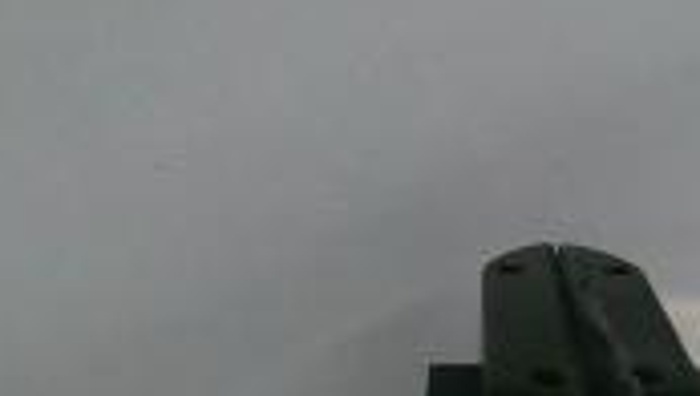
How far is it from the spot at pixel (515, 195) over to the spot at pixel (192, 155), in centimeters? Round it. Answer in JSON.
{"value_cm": 5}
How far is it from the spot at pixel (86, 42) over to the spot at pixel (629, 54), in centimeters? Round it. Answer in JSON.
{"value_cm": 9}
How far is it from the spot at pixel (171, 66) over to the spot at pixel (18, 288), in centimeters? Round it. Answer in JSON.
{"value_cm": 4}
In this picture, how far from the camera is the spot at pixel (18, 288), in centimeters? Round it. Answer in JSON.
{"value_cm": 14}
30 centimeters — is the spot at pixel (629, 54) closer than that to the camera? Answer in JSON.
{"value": true}
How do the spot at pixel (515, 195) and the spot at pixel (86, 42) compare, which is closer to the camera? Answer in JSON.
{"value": "spot at pixel (515, 195)"}
